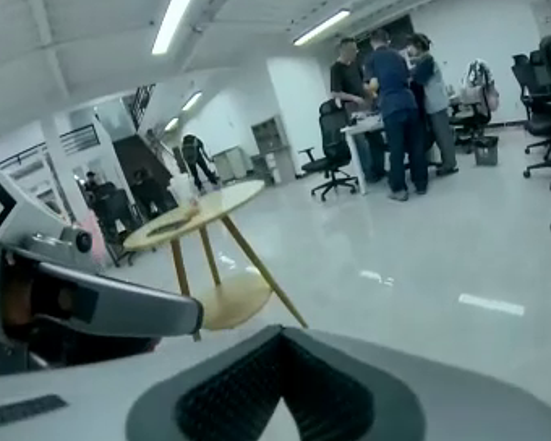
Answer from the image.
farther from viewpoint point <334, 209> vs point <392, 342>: Point <334, 209>.
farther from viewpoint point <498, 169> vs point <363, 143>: Point <363, 143>.
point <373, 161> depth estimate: 9.1 feet.
